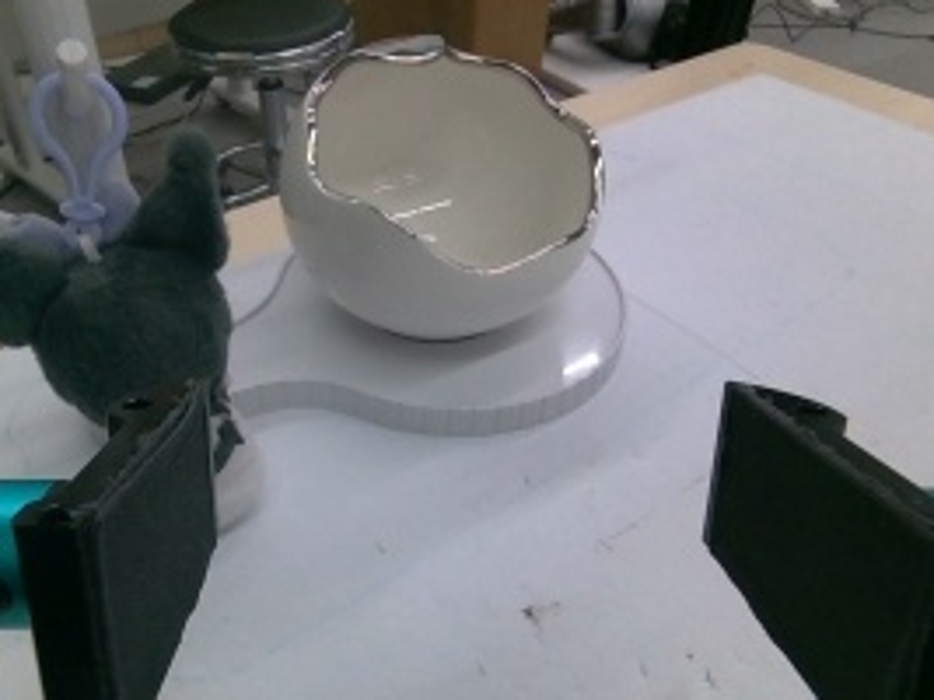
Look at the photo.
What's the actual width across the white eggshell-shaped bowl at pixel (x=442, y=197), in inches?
About 5.3 inches

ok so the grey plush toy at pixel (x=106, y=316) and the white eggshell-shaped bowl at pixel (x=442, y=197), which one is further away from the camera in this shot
The white eggshell-shaped bowl

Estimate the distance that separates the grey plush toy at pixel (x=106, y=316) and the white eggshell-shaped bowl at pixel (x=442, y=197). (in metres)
About 0.192 metres

